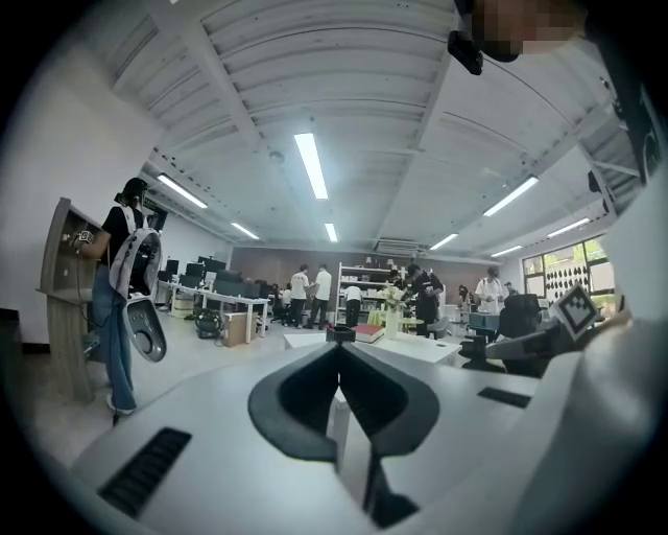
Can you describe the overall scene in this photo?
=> This is a wide fisheye view of a large indoor workspace with a white ribbed ceiling and long strip lights. Several people are standing around the room near desks with monitors and shelves, and one person with a backpack stands on the left. A robot gripper is in the foreground.
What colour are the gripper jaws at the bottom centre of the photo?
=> Black
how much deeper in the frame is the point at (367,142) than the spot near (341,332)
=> About 1.17 m
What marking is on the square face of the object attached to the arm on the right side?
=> It has a black and white blocky square pattern, like a printed visual marker.
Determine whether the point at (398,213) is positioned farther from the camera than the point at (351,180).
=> Yes
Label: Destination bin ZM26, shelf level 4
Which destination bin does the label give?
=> The label gives destination bin ZM26.
